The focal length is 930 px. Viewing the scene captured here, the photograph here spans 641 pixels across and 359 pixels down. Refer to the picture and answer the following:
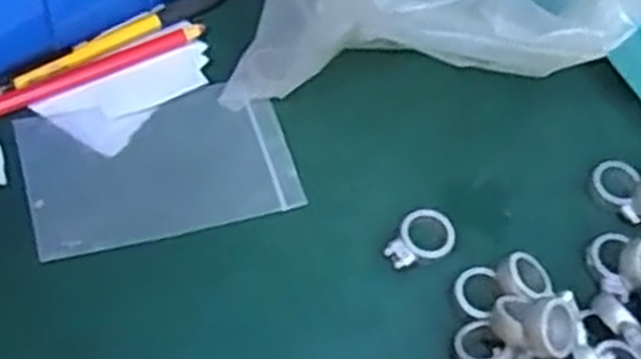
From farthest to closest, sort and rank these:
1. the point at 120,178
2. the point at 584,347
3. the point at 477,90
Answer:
the point at 477,90
the point at 120,178
the point at 584,347

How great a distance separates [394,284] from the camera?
442mm

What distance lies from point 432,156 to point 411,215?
0.131 ft

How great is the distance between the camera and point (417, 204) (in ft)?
1.518

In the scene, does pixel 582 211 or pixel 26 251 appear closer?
pixel 26 251

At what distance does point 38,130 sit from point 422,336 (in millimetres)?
217

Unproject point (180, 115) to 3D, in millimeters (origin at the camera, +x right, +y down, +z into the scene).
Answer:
(-72, -33, 483)

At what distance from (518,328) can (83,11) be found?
281 mm

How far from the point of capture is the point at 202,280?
1.417 ft

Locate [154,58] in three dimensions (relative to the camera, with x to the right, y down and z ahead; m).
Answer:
(-0.089, -0.066, 0.502)

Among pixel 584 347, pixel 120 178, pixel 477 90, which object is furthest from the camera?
pixel 477 90

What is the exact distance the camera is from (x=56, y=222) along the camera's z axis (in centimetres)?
43.9

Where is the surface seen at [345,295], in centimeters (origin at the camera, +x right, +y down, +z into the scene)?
(1.2, 5.4, 43.9)

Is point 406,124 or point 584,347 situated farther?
point 406,124

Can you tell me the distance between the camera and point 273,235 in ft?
1.476

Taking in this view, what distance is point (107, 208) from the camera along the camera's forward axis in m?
0.446

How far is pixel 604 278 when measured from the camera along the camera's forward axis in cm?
44.3

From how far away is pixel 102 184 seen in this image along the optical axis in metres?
0.455

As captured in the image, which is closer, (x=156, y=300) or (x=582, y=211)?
(x=156, y=300)

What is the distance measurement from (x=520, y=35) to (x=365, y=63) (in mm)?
138

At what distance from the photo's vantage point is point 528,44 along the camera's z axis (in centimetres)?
39.1

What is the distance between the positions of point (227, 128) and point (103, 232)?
0.084 meters

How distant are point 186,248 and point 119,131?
0.077 meters
